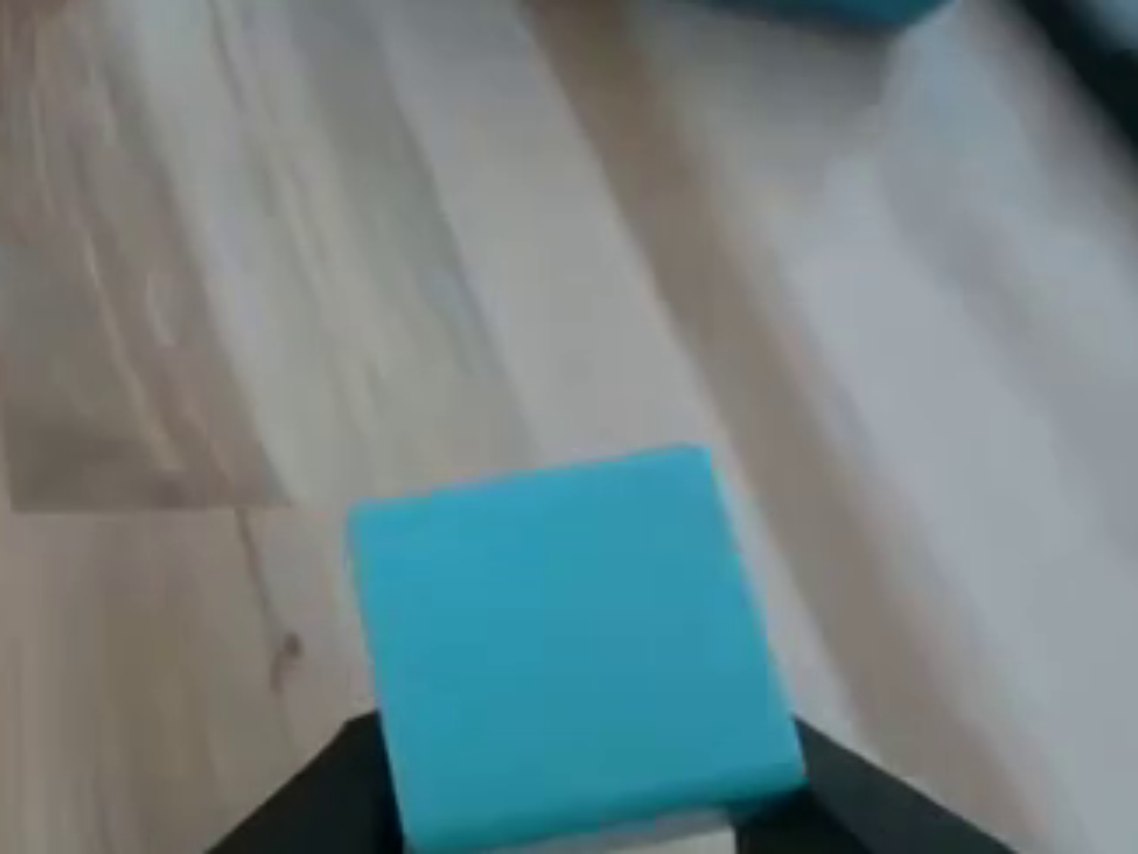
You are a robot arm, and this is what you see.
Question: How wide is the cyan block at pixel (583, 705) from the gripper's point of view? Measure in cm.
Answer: 2.9 centimetres, roughly.

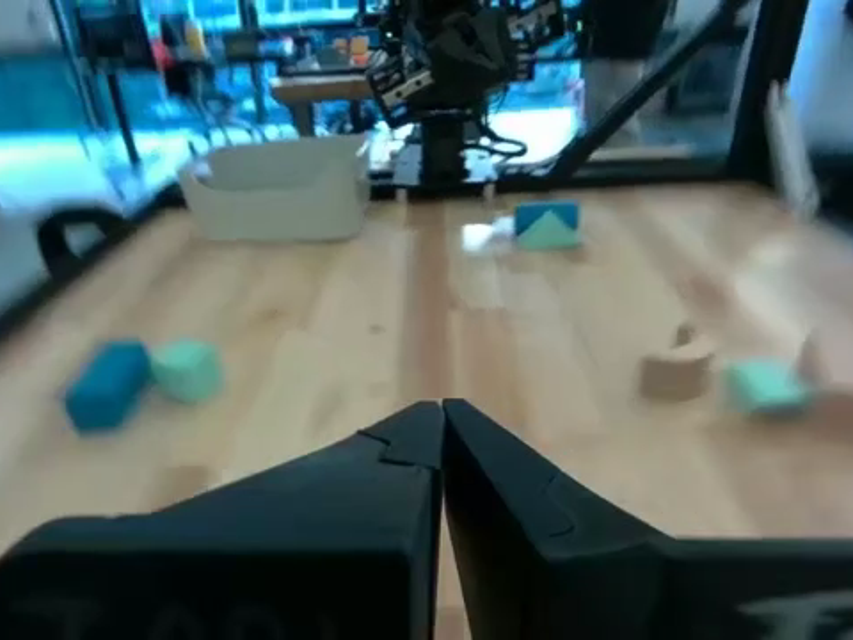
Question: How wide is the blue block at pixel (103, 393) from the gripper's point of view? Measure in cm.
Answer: 3.8 centimetres, roughly.

